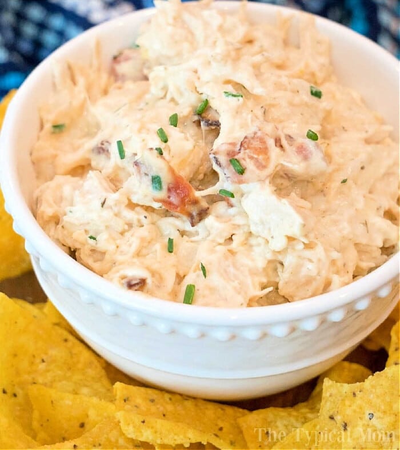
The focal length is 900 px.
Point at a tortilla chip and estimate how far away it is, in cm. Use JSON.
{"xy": [177, 418], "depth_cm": 32.4}
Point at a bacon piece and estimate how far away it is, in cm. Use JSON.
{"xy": [270, 157], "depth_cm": 30.5}
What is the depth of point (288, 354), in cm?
31.4
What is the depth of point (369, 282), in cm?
30.0
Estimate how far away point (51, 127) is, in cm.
35.4
